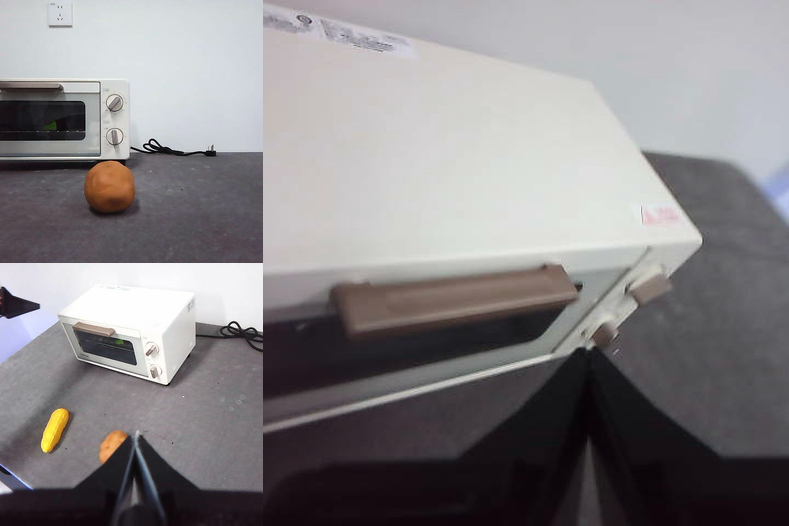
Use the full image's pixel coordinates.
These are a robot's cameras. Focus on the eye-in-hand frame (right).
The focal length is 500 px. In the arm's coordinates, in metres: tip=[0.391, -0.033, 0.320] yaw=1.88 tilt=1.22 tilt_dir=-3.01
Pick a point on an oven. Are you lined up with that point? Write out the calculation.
Oven: at (436, 186)
Where the gripper would land if it went straight down: (471, 520)
Error right in the picture ≈ -0.054 m
Error up in the picture ≈ 0.170 m
Picture right, in the arm's axes = (cos(yaw), sin(yaw)) = (cos(1.88), sin(1.88)) = (-0.304, 0.953)
Picture up, in the arm's axes = (-sin(yaw), cos(yaw)) = (-0.953, -0.304)
Move = error right · picture right + error up · picture up = -0.054 · (-0.304, 0.953) + 0.170 · (-0.953, -0.304) = (-0.146, -0.103) m
New position = tip + move = (0.391, -0.033) + (-0.146, -0.103) = (0.245, -0.136) m
Distance to move = √((-0.146)² + (-0.103)²) = 0.179 m
Lined up (within 0.02 m)? 0.179 ≥ 0.02, so no
